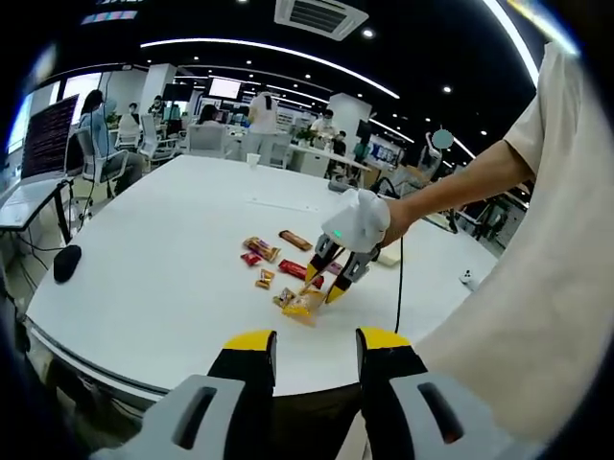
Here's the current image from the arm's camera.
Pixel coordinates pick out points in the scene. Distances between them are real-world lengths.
(1) Tell me how far it is between the spot at (304, 90) and the spot at (392, 253). Tell me briefly.
Solution: It comes to 6583 mm.
(2) Tell me how far it is between the spot at (404, 218) and the spot at (412, 252). Tell me briefly.
Solution: It comes to 477 mm.
(3) Tell me how far it is between the spot at (362, 175) and the spot at (144, 245). Tell me briefly.
Solution: It comes to 3934 mm.
(4) camera-to-spot at (364, 135) minus camera-to-spot at (392, 253)? Tell me briefly.
Solution: 3108 mm more distance.
(5) How far into the scene is the spot at (144, 245), counting from the camera? Tell me briefly.
Solution: That's 320 mm.
(6) Please report the distance between the lens and the spot at (412, 252). Tell me briefly.
Solution: It's about 694 mm away.
